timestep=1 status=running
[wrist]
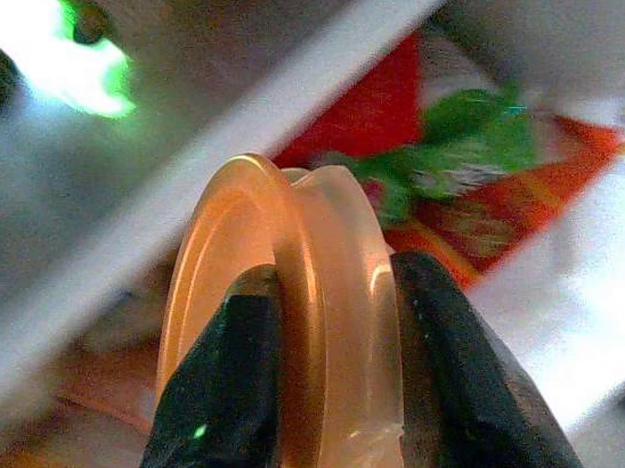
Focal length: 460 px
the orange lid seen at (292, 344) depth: 0.082 metres
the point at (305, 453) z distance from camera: 0.078 metres
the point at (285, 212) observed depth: 0.095 metres
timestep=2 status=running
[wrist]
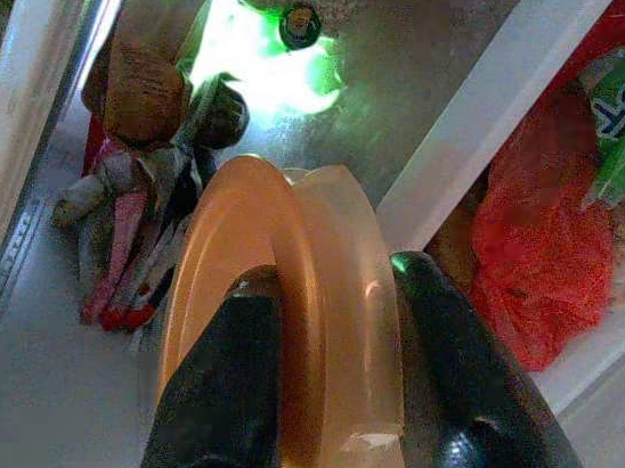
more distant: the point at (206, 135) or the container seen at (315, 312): the point at (206, 135)
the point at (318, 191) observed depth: 0.099 metres
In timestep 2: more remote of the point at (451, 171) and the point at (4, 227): the point at (451, 171)
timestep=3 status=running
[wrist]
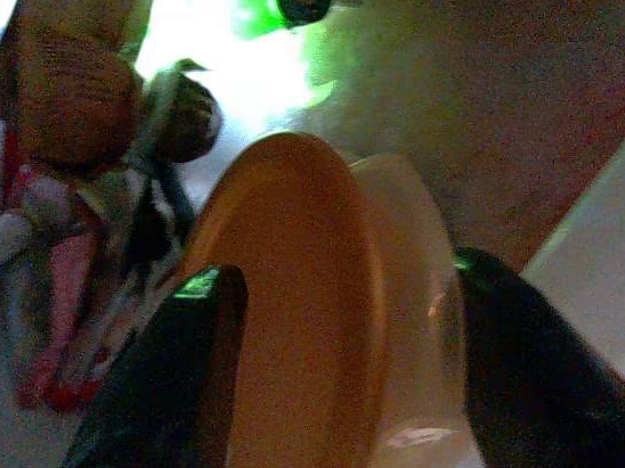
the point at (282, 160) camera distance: 0.143 metres
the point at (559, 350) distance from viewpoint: 0.068 metres
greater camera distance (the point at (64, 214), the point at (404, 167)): the point at (64, 214)
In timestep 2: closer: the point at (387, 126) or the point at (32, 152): the point at (32, 152)
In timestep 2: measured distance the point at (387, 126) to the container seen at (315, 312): 0.168 metres
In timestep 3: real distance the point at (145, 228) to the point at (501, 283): 0.257 metres
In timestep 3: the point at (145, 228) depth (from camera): 0.298 metres
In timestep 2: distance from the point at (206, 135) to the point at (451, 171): 0.322 metres
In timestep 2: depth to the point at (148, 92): 0.380 metres
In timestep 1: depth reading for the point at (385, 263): 0.090 metres
